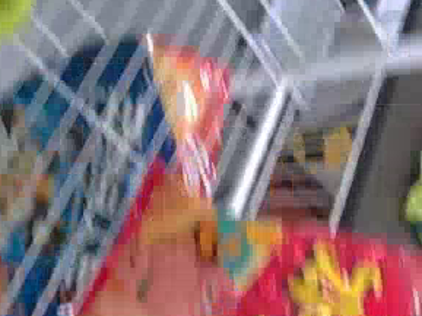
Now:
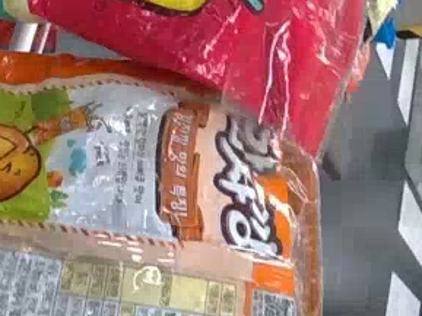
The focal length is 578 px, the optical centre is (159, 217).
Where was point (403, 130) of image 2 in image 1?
out of view
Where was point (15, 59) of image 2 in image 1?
out of view
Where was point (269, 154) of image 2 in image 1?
out of view
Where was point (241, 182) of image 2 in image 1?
out of view
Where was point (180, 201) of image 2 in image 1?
out of view
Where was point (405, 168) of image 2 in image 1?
out of view
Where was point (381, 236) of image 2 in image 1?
out of view
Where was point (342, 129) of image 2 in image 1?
out of view
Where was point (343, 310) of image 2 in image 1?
out of view
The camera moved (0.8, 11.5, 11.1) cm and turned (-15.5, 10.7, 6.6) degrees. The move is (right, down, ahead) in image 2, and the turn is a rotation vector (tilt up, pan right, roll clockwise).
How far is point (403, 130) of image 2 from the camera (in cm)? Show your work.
In image 1: out of view, so can't triangulate
Estimated depth ≈ 551.6 cm
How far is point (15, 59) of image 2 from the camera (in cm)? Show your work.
In image 1: out of view, so can't triangulate
Estimated depth ≈ 23.6 cm
